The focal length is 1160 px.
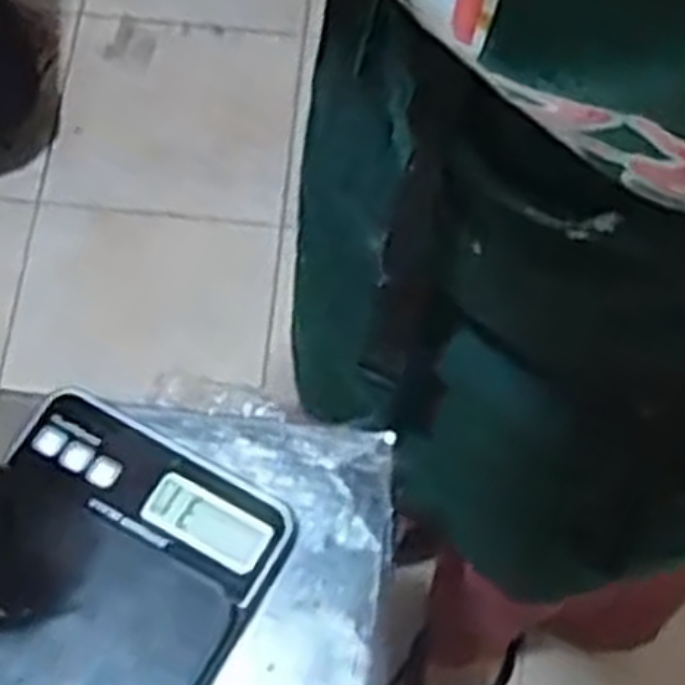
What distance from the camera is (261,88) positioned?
1.571m

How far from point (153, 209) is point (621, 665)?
2.612ft

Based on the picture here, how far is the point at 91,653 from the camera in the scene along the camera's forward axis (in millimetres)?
462

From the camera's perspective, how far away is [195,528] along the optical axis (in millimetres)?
501

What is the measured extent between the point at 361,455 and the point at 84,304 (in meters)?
0.963

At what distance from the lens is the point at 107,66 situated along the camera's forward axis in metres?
1.496

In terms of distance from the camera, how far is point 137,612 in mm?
474

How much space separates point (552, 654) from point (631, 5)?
3.515 ft

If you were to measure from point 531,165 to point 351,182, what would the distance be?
19.3cm

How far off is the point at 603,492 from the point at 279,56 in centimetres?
110.9

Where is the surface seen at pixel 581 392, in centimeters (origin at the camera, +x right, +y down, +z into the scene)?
(11.2, 2.4, 55.4)

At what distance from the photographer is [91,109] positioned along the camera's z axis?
1.483 meters

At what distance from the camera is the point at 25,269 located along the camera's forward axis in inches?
54.94

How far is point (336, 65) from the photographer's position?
575 mm

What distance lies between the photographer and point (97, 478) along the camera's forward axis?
0.509 meters

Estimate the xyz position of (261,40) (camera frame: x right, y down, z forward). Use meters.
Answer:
(-0.109, -0.400, 1.574)

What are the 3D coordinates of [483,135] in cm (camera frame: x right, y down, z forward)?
(4.9, -7.1, 41.5)

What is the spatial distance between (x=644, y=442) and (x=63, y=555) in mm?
268
